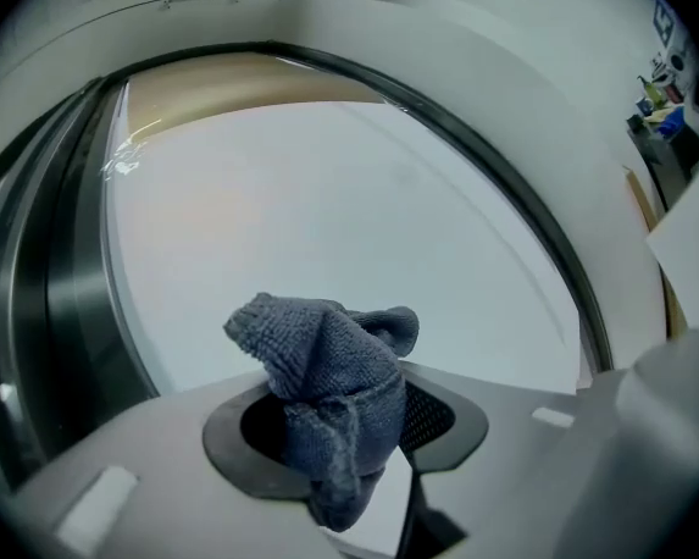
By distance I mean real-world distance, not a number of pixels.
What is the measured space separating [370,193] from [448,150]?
1.154ft

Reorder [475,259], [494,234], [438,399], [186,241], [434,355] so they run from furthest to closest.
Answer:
1. [494,234]
2. [475,259]
3. [434,355]
4. [186,241]
5. [438,399]

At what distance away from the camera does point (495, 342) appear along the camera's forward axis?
16.8cm

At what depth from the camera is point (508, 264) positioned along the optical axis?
0.241 metres

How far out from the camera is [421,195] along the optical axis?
223 mm

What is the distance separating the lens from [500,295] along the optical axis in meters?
0.201

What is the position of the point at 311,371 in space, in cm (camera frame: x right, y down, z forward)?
(-1.4, 3.6, 6.6)

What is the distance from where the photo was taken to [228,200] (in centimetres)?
13.0

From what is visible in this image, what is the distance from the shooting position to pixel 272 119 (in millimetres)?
197

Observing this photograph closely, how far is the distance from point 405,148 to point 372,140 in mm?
69

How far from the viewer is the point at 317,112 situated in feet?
0.789

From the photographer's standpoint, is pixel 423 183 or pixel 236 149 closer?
pixel 236 149

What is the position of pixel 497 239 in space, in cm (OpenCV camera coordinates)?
(24.4, -6.5, 25.7)

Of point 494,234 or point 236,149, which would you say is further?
point 494,234

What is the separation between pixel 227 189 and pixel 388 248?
0.154m

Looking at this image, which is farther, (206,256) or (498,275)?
(498,275)

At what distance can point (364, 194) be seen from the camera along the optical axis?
0.184m

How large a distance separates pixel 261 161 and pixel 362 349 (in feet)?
0.647

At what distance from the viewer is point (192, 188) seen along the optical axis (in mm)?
122

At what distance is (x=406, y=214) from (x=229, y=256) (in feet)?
0.583

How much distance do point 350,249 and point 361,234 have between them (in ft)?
0.068

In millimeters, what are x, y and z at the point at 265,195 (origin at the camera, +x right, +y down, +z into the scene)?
(-73, -74, 144)

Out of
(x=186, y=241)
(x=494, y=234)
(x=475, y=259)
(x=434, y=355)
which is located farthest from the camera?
(x=494, y=234)
